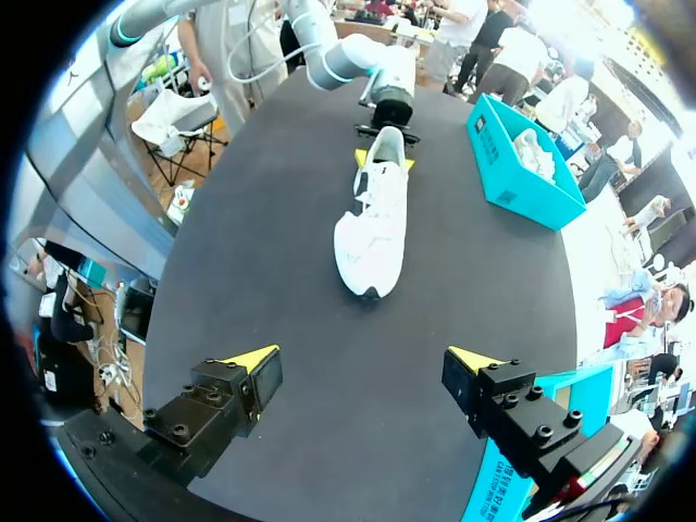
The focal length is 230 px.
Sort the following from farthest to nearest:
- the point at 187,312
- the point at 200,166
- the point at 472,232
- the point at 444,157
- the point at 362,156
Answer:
1. the point at 200,166
2. the point at 444,157
3. the point at 472,232
4. the point at 362,156
5. the point at 187,312

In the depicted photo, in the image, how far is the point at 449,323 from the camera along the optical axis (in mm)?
362

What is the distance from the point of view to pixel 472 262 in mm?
412

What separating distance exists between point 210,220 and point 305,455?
0.438 meters

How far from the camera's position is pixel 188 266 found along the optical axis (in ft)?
1.052

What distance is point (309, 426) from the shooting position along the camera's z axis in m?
0.272

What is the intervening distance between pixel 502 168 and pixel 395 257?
0.357 meters

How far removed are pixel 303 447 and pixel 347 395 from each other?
0.114m

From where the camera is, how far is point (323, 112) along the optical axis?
0.515 meters

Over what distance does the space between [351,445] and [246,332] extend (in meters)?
0.237

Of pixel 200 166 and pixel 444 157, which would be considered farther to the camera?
pixel 200 166

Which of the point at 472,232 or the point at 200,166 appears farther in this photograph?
the point at 200,166

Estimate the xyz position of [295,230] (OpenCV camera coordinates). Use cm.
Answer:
(-11.8, -6.5, 37.8)

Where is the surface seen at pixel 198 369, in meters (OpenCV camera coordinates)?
(-0.062, 0.038, 0.063)

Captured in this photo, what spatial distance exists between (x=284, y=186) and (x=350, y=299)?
9.94 inches

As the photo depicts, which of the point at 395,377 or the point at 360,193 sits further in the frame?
the point at 360,193

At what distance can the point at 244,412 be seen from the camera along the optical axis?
64 mm

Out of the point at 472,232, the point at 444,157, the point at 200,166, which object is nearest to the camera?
the point at 472,232

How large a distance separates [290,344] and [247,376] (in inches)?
10.27

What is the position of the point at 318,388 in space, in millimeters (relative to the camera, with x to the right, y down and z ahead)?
(-67, 176, 296)

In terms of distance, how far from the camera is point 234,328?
0.304 metres

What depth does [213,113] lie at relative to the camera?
0.965 metres

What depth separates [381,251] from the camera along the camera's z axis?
0.320 metres
